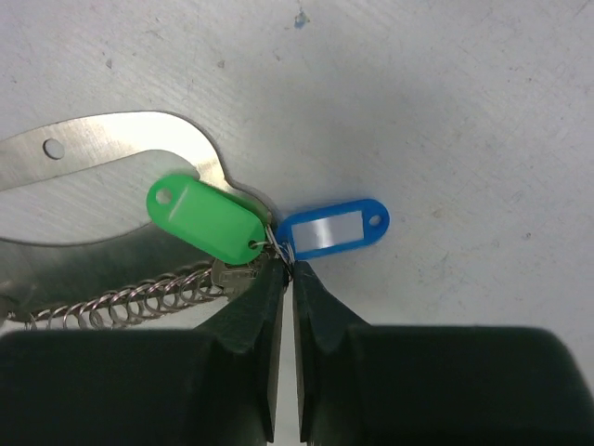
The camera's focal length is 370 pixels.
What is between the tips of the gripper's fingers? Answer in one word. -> Ring
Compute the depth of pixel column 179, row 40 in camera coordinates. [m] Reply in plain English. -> Maybe 0.123m.
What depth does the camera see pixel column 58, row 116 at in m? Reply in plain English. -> It's roughly 0.135m from the lens.
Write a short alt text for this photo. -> A black gripper reaches down to two colored key tags beside a metal tool with a spring on a pale surface.
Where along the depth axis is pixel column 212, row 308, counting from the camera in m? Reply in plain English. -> About 0.180m.
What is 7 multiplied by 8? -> 7 multiplied by 8 is 56.
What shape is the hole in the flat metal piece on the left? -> The hole in the metal piece is round.
